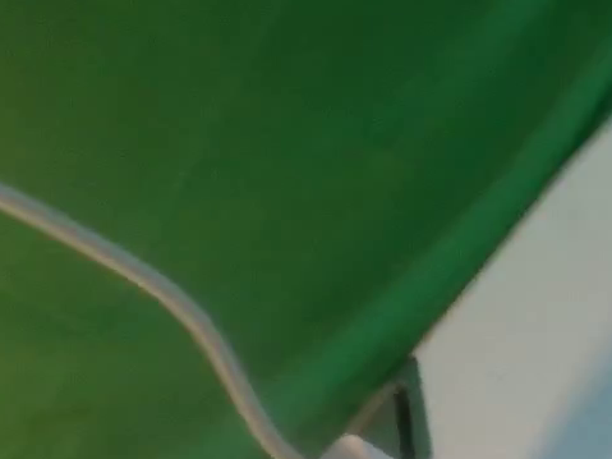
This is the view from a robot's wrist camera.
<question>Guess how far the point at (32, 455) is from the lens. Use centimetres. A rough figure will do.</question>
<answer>approx. 76 cm</answer>
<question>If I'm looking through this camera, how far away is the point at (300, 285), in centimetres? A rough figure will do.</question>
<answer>approx. 71 cm</answer>
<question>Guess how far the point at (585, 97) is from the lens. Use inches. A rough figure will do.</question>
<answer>approx. 25 in</answer>
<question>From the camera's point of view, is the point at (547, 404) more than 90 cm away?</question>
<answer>nope</answer>
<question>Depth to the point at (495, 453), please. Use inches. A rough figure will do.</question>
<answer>approx. 22 in</answer>
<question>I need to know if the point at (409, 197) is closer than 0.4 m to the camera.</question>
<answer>nope</answer>
